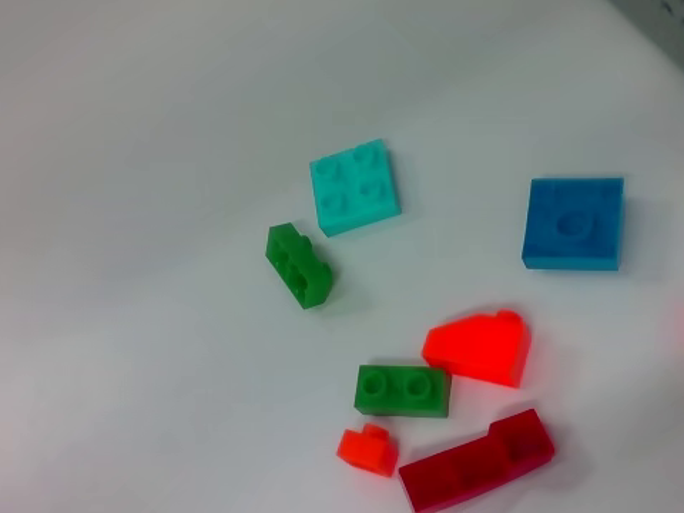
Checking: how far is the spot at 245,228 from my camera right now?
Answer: 14.2 in
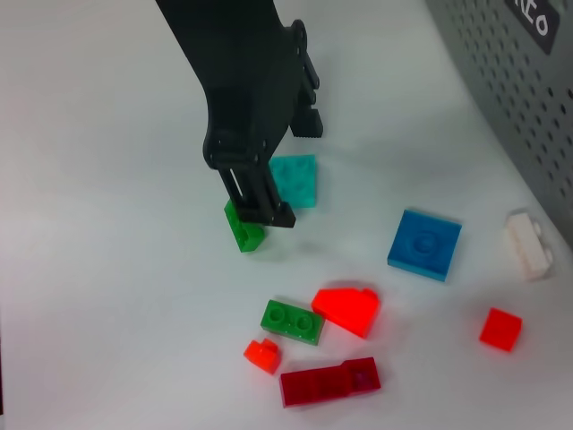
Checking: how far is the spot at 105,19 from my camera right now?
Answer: 17.0 in
